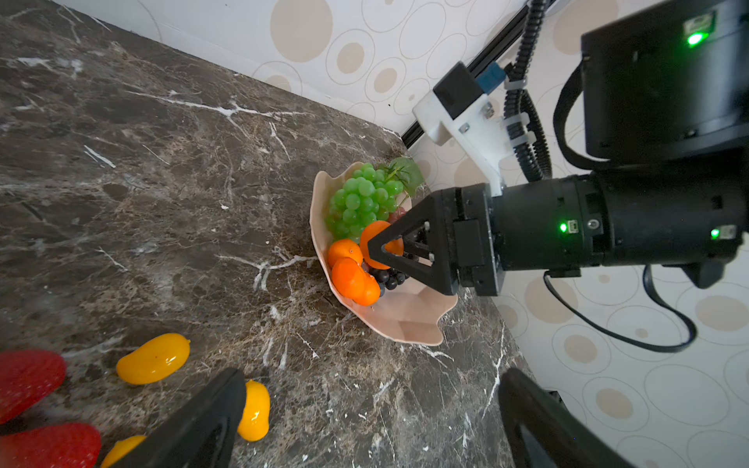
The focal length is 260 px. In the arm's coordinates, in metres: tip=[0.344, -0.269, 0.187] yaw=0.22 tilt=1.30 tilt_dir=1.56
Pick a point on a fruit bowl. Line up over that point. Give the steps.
Fruit bowl: pixel (404, 316)
Where the gripper would land: (217, 442)
Error right in the image ≈ 0.179 m
Error up in the image ≈ 0.137 m
Image right, in the arm's axes = (cos(yaw), sin(yaw)) = (cos(0.22), sin(0.22)) = (0.976, 0.218)
Image up, in the arm's axes = (-sin(yaw), cos(yaw)) = (-0.218, 0.976)
Move = error right * image right + error up * image up = 0.179 * (0.976, 0.218) + 0.137 * (-0.218, 0.976) = (0.145, 0.173) m
Target = tip + move = (0.344, -0.269) + (0.145, 0.173) = (0.489, -0.096) m
Length of the move = sqrt(0.145^2 + 0.173^2) = 0.226 m
Lined up to begin with (within 0.02 m)? 0.226 >= 0.02, so no
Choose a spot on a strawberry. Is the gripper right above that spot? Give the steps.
Strawberry: pixel (66, 445)
Where the gripper would land: (217, 442)
Error right in the image ≈ -0.081 m
Error up in the image ≈ -0.008 m
Image right, in the arm's axes = (cos(yaw), sin(yaw)) = (cos(0.22), sin(0.22)) = (0.976, 0.218)
Image up, in the arm's axes = (-sin(yaw), cos(yaw)) = (-0.218, 0.976)
Move = error right * image right + error up * image up = -0.081 * (0.976, 0.218) + (-0.008) * (-0.218, 0.976) = (-0.077, -0.025) m
Target = tip + move = (0.344, -0.269) + (-0.077, -0.025) = (0.267, -0.294) m
Length of the move = sqrt((-0.077)^2 + (-0.025)^2) = 0.081 m
Lined up (within 0.02 m)? 0.081 >= 0.02, so no
